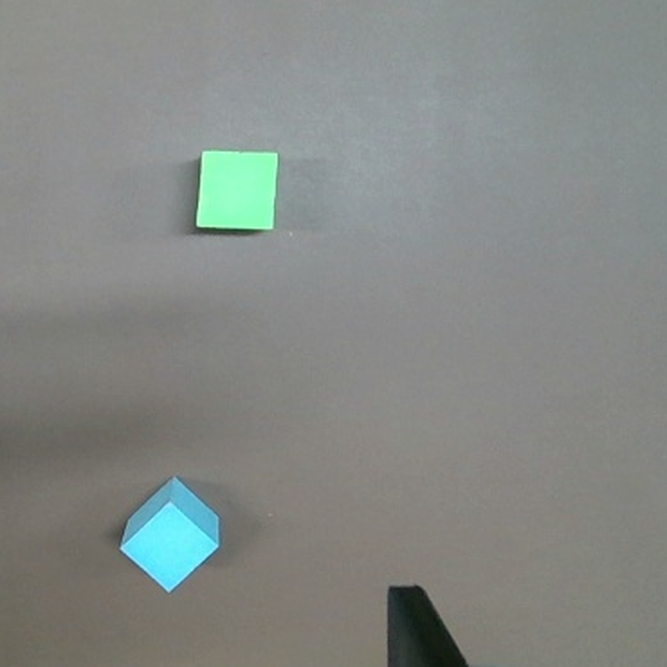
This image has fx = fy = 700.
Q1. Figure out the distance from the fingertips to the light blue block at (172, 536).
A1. I estimate 439 mm.

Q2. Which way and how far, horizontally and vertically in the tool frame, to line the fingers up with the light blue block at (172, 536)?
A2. It's 35 mm to the left and 151 mm down in the gripper's frame.

